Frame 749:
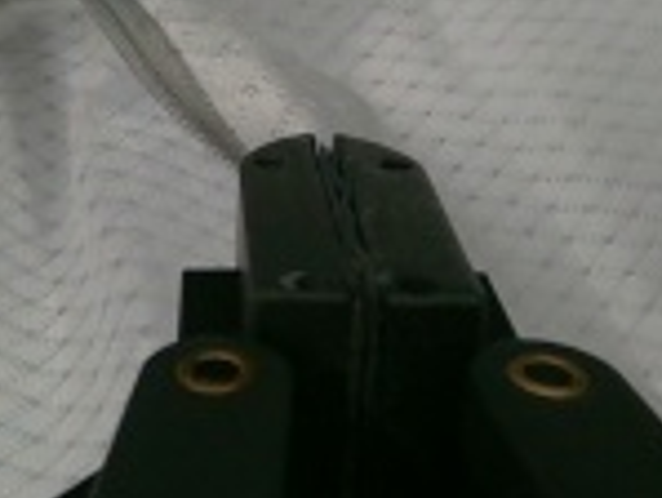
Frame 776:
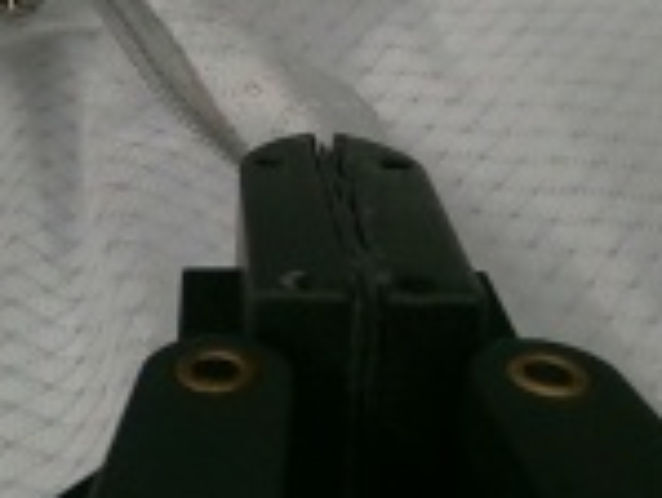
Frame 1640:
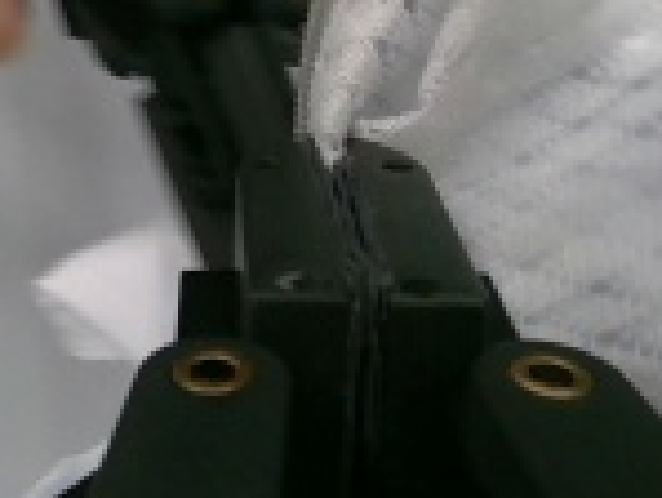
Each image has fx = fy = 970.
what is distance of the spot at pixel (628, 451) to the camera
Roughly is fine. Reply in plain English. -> From the lens, the spot at pixel (628, 451) is about 6 centimeters away.
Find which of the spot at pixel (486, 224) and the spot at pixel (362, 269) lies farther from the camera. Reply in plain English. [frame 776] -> Checking the spot at pixel (486, 224) against the spot at pixel (362, 269), the farther from the camera turns out to be the spot at pixel (486, 224).
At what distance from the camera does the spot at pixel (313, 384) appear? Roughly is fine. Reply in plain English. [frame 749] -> The estimated depth of the spot at pixel (313, 384) from the camera is 8 centimeters.
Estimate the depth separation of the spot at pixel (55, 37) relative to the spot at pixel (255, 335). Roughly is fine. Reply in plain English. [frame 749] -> From the viewpoint, the spot at pixel (55, 37) is farther than the spot at pixel (255, 335) by approximately 12 centimeters.
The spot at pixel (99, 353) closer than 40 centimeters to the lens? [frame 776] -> Yep
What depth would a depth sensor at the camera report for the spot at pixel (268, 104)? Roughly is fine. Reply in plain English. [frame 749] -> The spot at pixel (268, 104) has a depth from the camera of 16 centimeters.
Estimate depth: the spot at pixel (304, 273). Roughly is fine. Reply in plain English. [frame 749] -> The spot at pixel (304, 273) lies at roughly 8 centimeters from the camera.
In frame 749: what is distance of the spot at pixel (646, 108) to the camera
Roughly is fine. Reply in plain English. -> The spot at pixel (646, 108) lies at roughly 20 centimeters from the camera.
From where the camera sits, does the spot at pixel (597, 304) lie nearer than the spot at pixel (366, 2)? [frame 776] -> Yep
